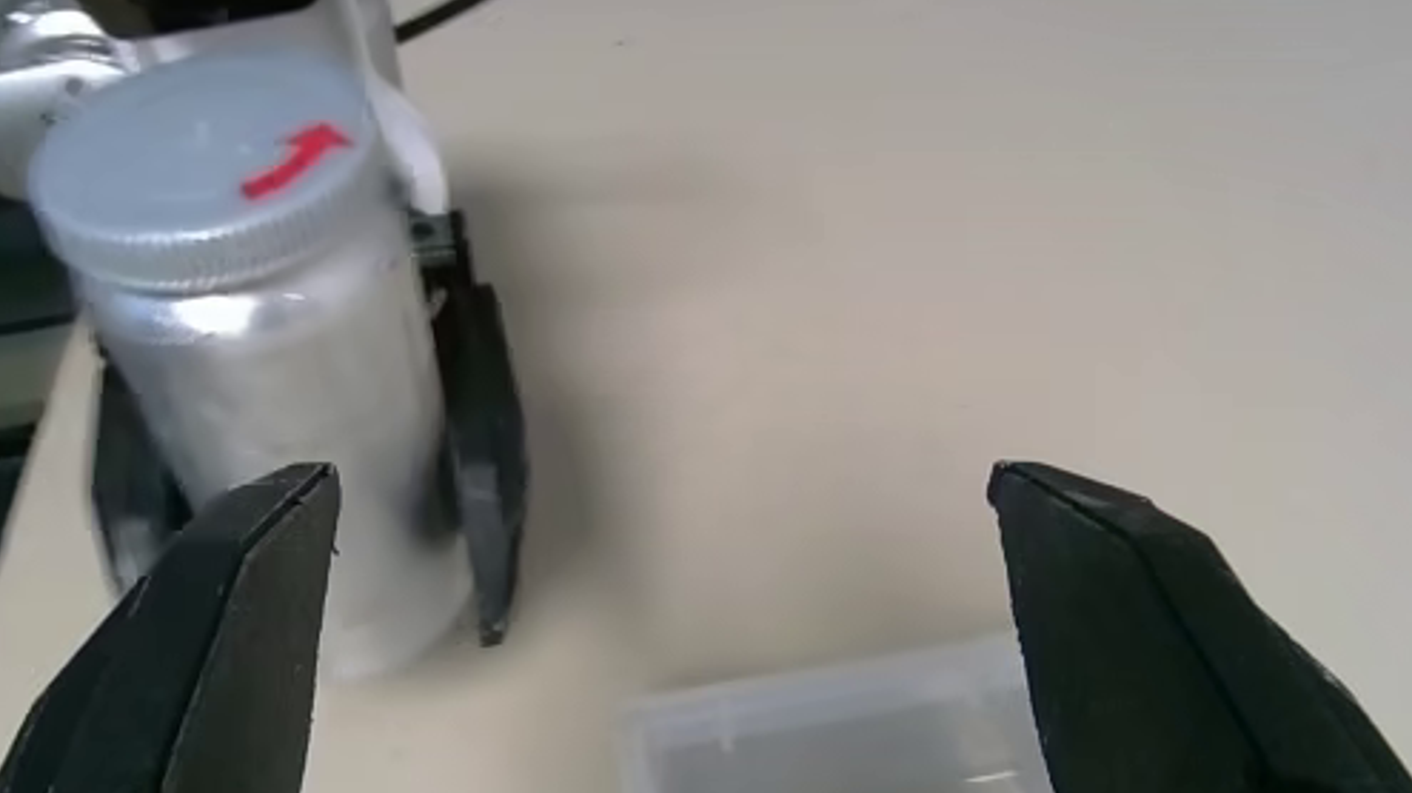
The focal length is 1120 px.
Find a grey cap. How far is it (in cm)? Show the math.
Position in the image: (203, 169)
Endpoints: (40, 223), (374, 123)
Size in the image = √((374 - 40)² + (223 - 123)²) = 349 px
Real size ≈ 5.0 cm
Distance = focal length · real size / size in the image = 1120 · 5.0 / 349 = 16.0 cm
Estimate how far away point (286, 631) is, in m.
0.11
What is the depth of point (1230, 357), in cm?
35.6
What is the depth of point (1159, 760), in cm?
8.7
